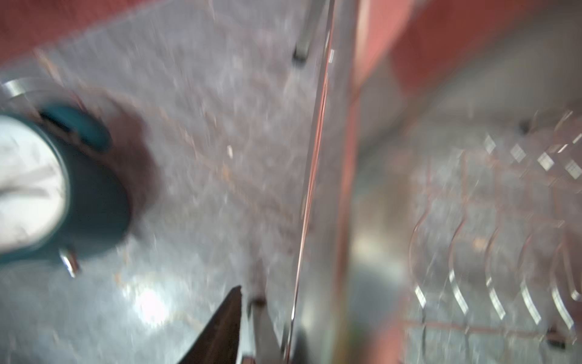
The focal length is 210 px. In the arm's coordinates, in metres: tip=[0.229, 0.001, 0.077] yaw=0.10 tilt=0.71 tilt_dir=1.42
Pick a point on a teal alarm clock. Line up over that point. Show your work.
Teal alarm clock: at (47, 189)
Where the gripper would land: (268, 269)
Offset right in the picture ≈ -0.114 m
Offset up in the picture ≈ 0.048 m
Picture right, in the arm's axes = (cos(yaw), sin(yaw)) = (cos(0.10), sin(0.10)) = (0.995, 0.100)
Picture up, in the arm's axes = (-sin(yaw), cos(yaw)) = (-0.100, 0.995)
Move = offset right × picture right + offset up × picture up = -0.114 × (0.995, 0.100) + 0.048 × (-0.100, 0.995) = (-0.118, 0.036) m
Target = tip + move = (0.229, 0.001) + (-0.118, 0.036) = (0.111, 0.037) m
Distance to move = √((-0.118)² + 0.036²) = 0.123 m
Lined up before moving (within 0.02 m)? 0.123 ≥ 0.02, so no
